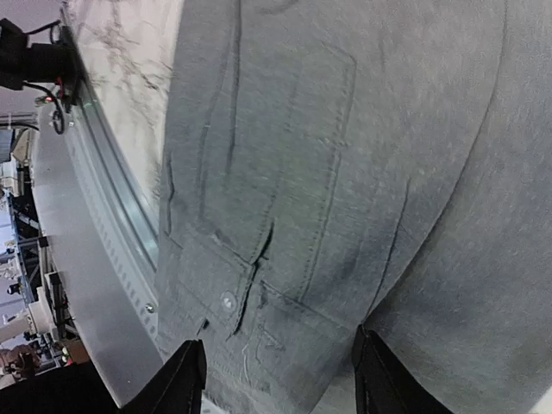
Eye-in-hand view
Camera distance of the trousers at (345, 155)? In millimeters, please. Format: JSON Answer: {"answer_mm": 113}
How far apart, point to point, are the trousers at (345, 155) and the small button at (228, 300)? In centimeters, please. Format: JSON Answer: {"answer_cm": 10.5}
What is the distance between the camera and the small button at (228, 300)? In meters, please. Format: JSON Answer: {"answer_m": 0.164}
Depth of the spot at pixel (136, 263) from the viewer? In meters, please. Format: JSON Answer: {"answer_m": 0.255}
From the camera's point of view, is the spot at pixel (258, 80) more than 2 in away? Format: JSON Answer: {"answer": true}
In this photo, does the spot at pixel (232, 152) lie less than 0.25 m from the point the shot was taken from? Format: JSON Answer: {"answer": true}
